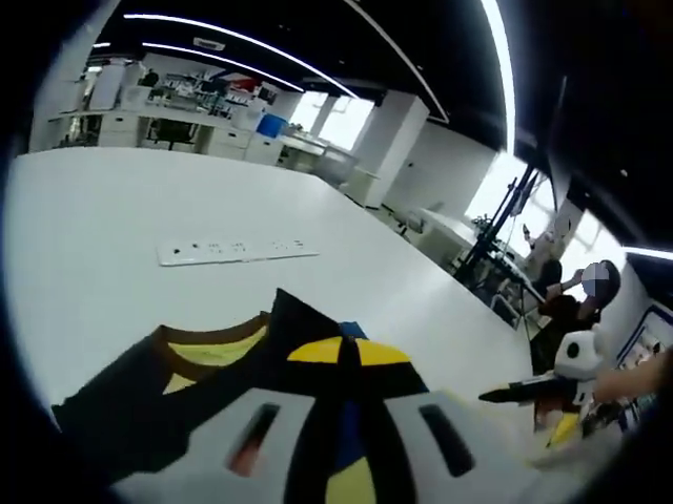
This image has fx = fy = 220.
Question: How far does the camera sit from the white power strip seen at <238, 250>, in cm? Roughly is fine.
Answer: Maybe 32 centimeters.

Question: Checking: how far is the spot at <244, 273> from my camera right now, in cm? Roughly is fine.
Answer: Its depth is about 29 centimeters.

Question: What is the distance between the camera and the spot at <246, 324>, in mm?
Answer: It's about 212 millimeters away.

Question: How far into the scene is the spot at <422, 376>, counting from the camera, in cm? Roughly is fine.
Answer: That's 26 centimeters.

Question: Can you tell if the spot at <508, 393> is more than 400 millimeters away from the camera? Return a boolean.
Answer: false

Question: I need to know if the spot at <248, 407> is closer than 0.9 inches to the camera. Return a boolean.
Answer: false

